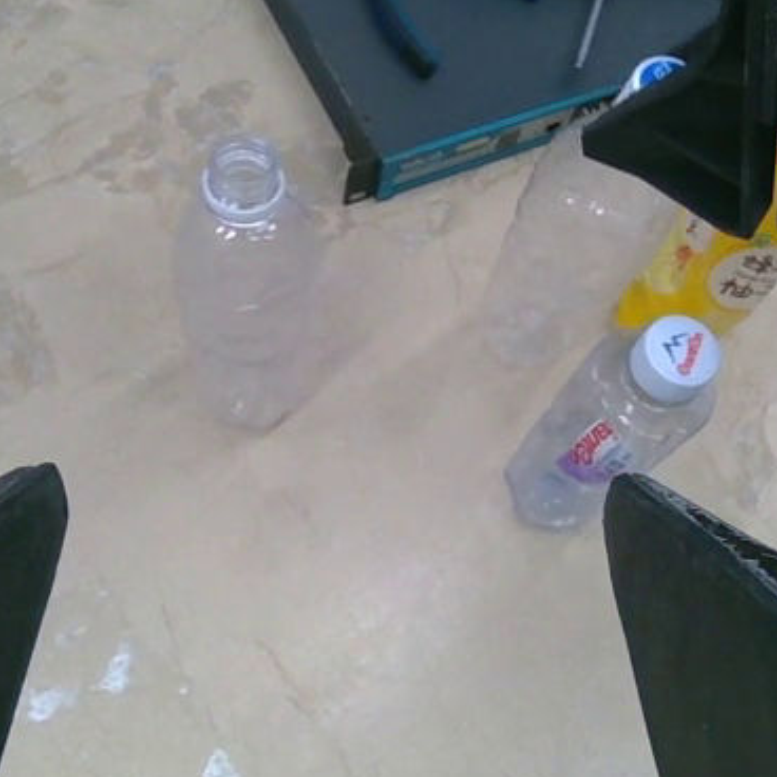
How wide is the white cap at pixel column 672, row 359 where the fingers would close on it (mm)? Something like 35 mm.
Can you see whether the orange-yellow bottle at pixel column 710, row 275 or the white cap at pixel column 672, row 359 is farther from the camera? That would be the orange-yellow bottle.
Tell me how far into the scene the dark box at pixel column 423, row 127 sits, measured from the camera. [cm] Approximately 57.0 cm.
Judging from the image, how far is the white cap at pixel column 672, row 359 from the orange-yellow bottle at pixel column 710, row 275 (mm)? ~135 mm
